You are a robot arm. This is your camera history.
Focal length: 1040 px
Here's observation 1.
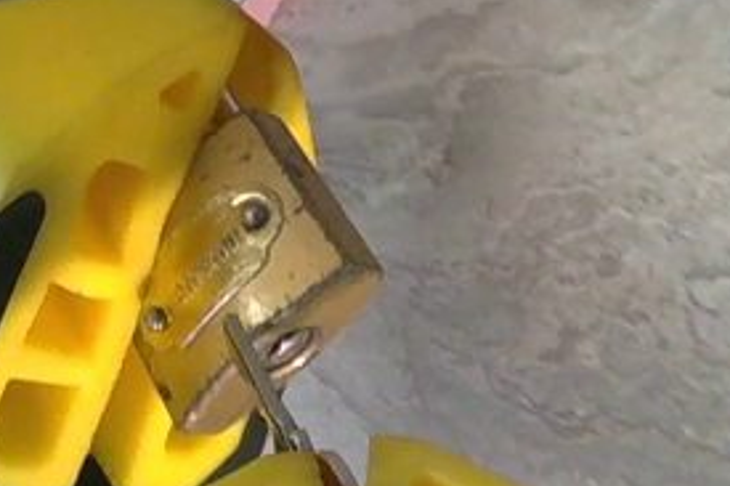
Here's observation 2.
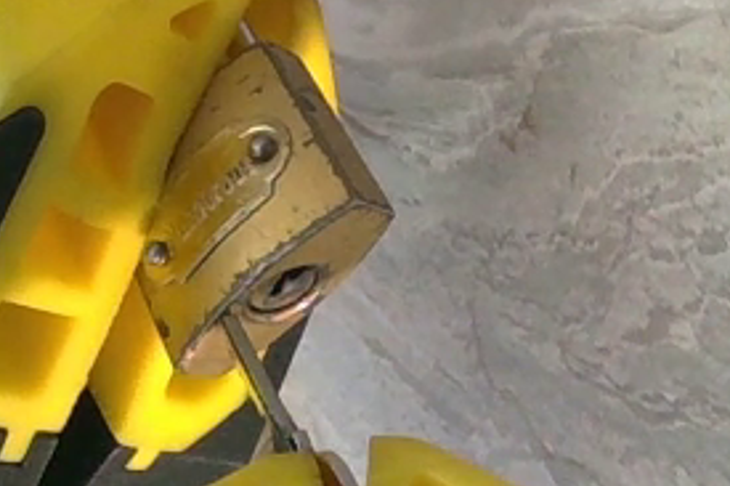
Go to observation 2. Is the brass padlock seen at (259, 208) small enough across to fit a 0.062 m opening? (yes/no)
yes
